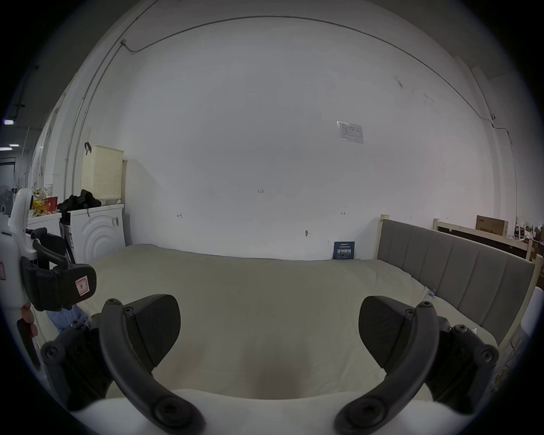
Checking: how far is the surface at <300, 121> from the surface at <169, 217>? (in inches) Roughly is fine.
50
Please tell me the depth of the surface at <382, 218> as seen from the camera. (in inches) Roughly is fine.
41
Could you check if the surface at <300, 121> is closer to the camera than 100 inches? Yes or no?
Yes
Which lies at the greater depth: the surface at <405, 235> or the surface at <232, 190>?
surface at <232, 190>
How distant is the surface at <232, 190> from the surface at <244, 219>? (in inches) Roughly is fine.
9
